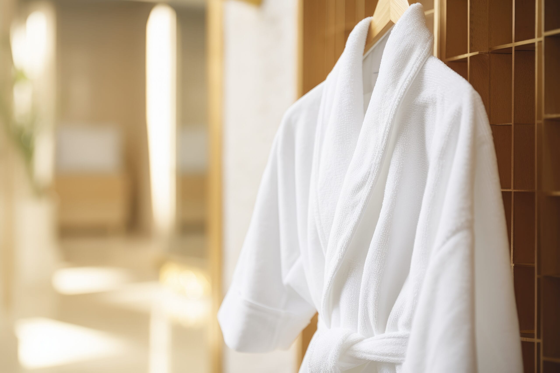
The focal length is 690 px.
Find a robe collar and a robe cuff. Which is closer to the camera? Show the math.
Robe collar: pixel (359, 133), depth ≈ 115.6 cm
Robe cuff: pixel (257, 325), depth ≈ 129.1 cm
Compare the depths: 115.6 < 129.1
Closer to the camera: robe collar
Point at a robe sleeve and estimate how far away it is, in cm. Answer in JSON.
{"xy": [270, 264], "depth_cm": 131.0}
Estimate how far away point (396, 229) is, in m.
1.098
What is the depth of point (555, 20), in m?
1.077
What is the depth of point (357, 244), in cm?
113.7
